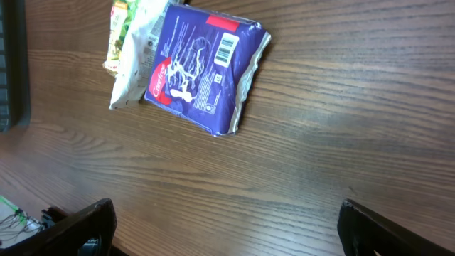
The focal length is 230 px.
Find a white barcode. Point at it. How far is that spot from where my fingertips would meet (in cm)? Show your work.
Where the fingertips would meet: pixel (224, 211), depth ≈ 9.5 cm
White barcode: pixel (229, 39), depth ≈ 23.9 cm
Ahead = object depth - fingertip depth = 23.9 - 9.5 = 14.4 cm
Right of the fingertips ≈ 0.5 cm
Down from the fingertips ≈ -12.5 cm
Straight-line distance = √(ahead² + right² + down²) = √(14.4² + 0.5² + (-12.5)²) = 19.1 cm
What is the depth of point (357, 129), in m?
0.242
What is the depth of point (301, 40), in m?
0.260
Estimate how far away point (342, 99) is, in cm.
24.6
